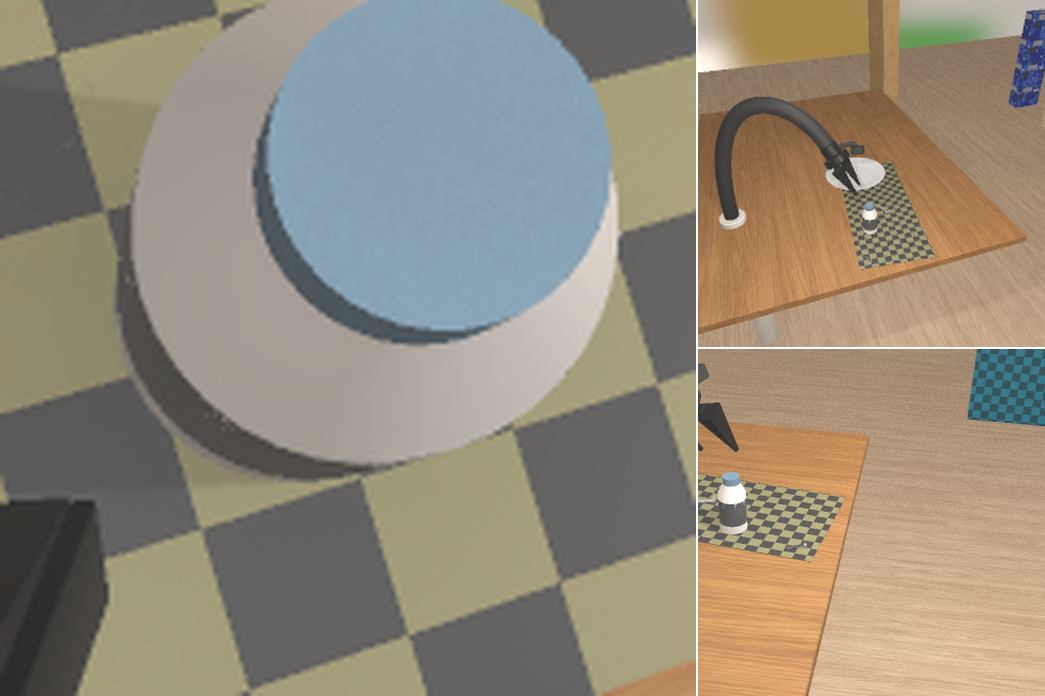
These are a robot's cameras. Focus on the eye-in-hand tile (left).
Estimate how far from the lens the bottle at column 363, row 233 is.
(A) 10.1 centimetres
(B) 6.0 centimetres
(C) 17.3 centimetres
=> (C)
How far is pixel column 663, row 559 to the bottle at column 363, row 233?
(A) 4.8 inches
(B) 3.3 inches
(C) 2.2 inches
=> (A)
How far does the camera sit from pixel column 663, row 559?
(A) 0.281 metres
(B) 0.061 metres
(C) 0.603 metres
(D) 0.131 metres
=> (A)
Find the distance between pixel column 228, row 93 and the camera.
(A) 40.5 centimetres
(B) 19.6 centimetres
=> (B)
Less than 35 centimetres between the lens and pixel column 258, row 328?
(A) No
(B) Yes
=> (B)
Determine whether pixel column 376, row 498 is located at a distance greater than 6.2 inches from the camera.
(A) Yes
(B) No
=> (A)
